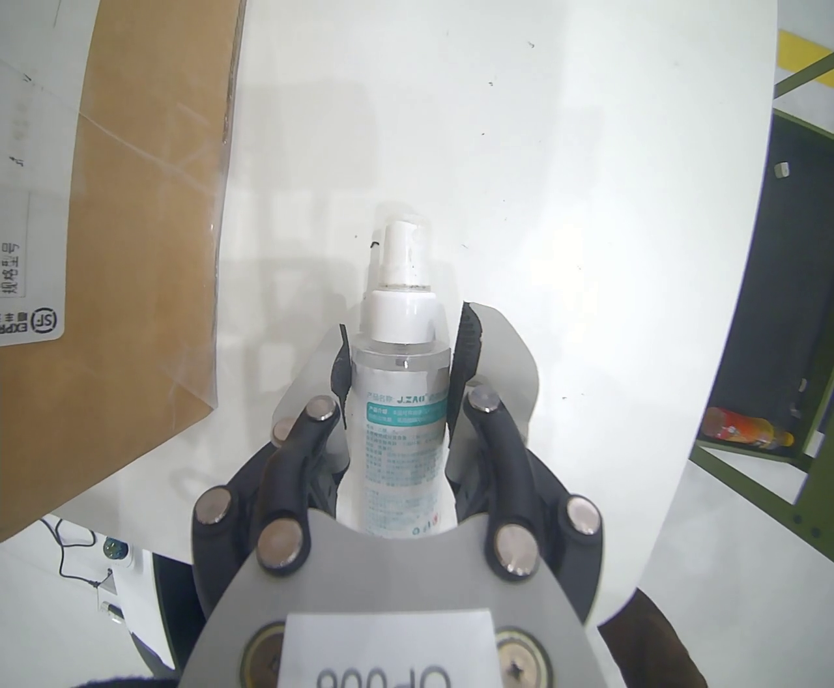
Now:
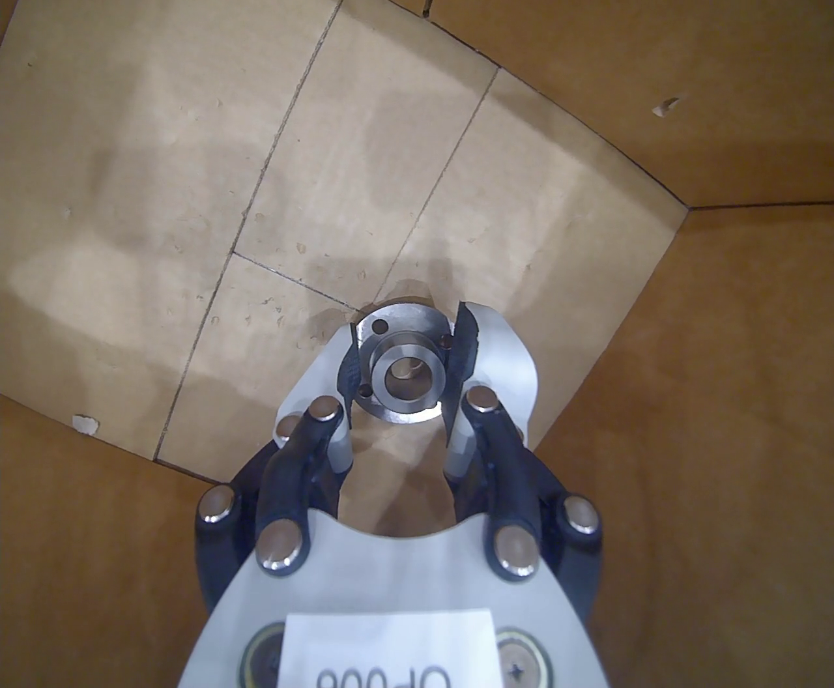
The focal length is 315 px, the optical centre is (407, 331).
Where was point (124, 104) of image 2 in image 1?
out of view
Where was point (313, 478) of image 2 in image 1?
on the gripper
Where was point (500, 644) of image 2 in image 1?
on the gripper
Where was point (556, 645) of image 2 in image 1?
on the gripper
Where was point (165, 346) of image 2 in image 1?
out of view
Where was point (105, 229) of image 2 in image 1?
out of view
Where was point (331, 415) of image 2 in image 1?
on the gripper
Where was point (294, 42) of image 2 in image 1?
out of view
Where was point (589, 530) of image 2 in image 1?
on the gripper
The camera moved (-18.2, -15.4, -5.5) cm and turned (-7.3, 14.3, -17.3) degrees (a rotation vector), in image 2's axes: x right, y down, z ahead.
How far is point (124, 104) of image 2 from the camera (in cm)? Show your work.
Match in image 1: out of view, so can't triangulate
Estimated depth ≈ 10.3 cm
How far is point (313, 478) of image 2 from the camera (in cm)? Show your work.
Match in image 1: it moves with the camera, so can't triangulate
Estimated depth ≈ 7.3 cm
